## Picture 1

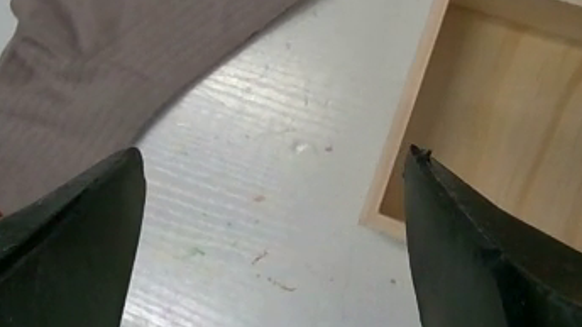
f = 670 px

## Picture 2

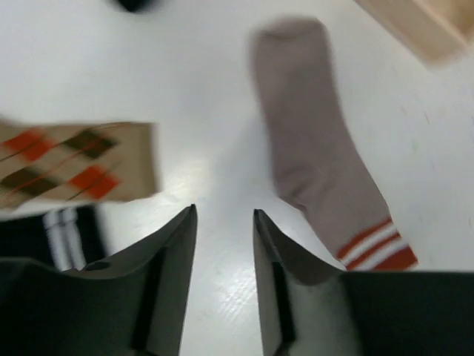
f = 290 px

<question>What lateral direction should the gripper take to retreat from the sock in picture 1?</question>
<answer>Right.</answer>
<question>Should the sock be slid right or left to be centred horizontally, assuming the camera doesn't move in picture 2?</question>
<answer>Left.</answer>
